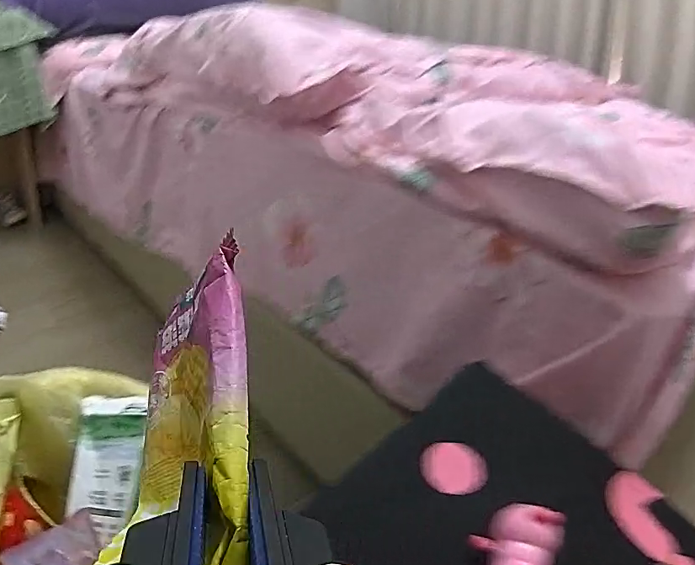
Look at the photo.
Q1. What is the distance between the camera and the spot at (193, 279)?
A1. ~991 millimeters

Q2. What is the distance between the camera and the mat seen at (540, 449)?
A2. ~359 millimeters

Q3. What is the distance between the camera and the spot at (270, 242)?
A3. ~780 millimeters

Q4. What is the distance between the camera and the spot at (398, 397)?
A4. ~653 millimeters

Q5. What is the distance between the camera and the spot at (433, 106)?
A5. ~619 millimeters

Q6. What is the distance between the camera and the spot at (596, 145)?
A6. ~423 millimeters

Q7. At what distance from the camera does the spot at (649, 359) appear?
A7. ~452 millimeters

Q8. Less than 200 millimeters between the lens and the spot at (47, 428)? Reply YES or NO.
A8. NO

